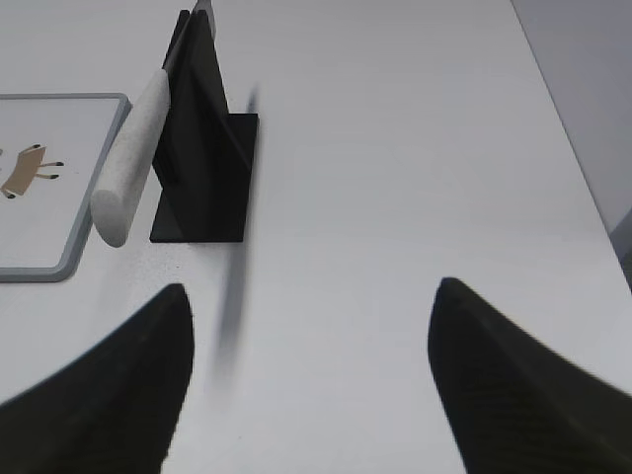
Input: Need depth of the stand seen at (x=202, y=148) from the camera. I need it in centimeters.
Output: Around 38.7 centimeters.
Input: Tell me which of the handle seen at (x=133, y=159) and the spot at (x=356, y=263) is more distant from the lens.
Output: The spot at (x=356, y=263).
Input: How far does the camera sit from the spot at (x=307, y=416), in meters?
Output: Around 0.326 meters.
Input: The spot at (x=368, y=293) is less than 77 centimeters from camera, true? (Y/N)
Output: Y.
